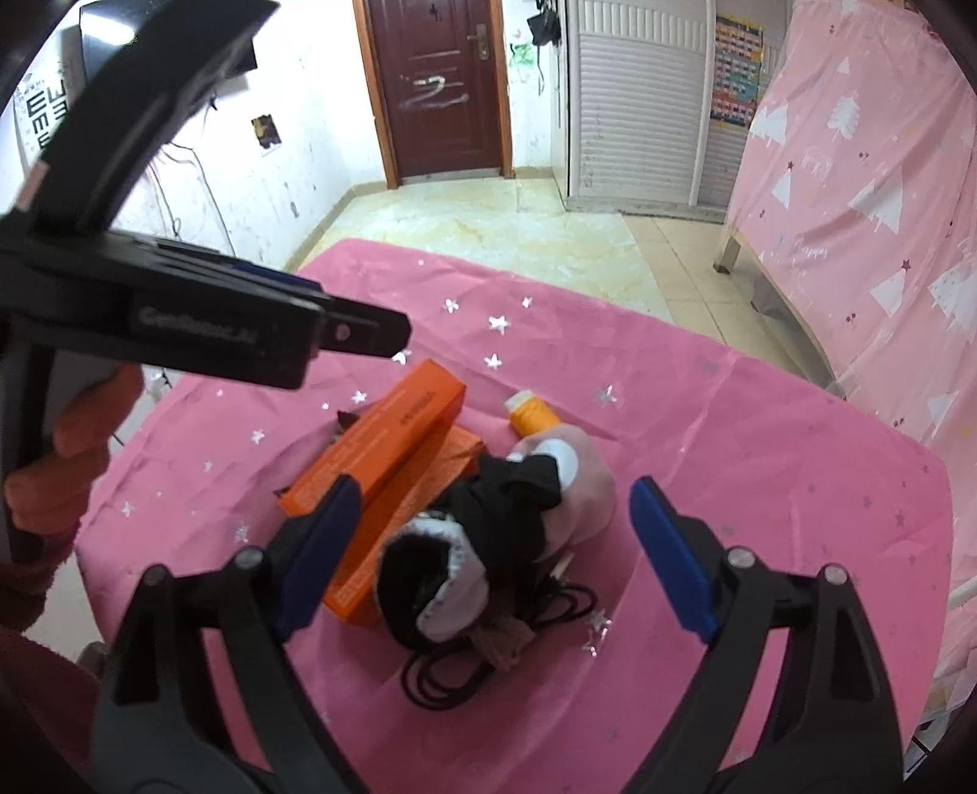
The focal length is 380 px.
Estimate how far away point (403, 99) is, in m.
1.928
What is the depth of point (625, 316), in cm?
23.1
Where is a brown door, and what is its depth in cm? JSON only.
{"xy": [435, 85], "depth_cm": 185.5}
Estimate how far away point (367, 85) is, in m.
1.779
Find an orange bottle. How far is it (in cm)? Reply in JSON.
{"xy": [535, 416], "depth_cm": 17.0}
